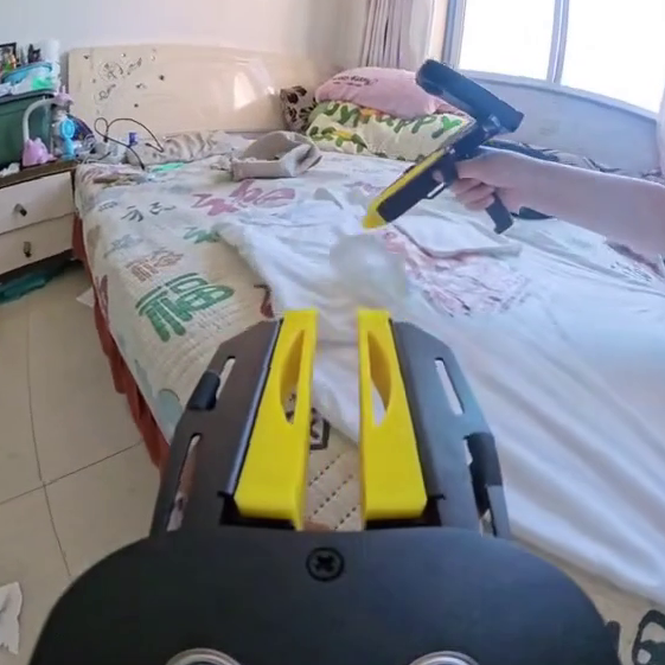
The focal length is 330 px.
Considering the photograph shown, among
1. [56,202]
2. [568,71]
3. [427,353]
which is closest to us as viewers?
[427,353]

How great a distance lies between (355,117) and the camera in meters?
1.579

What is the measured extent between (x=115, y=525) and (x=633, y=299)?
101.1 centimetres

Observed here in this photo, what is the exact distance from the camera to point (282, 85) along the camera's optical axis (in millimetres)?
1926

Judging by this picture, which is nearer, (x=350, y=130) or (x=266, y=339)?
(x=266, y=339)

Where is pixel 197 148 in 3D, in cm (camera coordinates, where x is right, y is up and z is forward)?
(-57.8, 76.6, 120.2)

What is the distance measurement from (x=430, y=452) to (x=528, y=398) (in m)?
0.201

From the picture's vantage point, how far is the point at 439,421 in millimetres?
79

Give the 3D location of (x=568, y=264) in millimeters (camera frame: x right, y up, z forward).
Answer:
(411, 110, 484)

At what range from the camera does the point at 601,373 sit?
0.251 metres

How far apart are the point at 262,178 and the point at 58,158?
1102 mm

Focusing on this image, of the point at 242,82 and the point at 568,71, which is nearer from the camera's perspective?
the point at 568,71

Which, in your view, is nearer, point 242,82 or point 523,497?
point 523,497

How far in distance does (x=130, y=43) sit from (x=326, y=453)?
223.8 centimetres

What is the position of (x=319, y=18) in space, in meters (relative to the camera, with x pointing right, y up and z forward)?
(-0.105, 2.360, 1.806)

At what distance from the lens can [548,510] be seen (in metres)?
0.145

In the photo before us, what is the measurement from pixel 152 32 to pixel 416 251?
82.89 inches

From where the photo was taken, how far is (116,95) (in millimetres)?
1278

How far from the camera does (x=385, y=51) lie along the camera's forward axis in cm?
177.4

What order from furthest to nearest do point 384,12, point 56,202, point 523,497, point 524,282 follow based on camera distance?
1. point 384,12
2. point 56,202
3. point 524,282
4. point 523,497

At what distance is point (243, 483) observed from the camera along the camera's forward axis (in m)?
0.067

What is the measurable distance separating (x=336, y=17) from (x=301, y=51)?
0.479 meters

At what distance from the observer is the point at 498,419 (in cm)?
21.0
